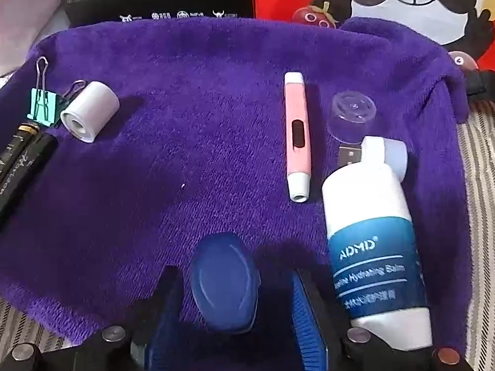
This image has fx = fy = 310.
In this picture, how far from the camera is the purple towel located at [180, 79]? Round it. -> Approximately 21 centimeters
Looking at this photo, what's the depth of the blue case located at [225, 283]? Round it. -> Approximately 10 centimeters
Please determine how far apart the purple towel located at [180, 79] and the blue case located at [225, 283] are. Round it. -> Approximately 16 centimeters
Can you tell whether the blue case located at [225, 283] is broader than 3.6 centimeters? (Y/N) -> N
